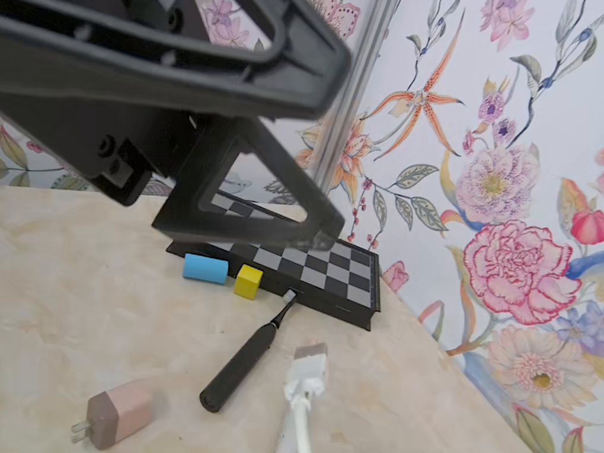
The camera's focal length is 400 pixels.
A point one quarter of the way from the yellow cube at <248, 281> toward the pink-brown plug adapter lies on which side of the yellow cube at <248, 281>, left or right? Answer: left
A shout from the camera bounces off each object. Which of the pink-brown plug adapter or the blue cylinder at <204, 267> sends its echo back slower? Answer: the blue cylinder
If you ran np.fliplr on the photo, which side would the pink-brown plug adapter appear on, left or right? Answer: right
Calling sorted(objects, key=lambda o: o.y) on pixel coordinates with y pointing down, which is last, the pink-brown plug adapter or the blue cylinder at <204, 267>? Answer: the pink-brown plug adapter
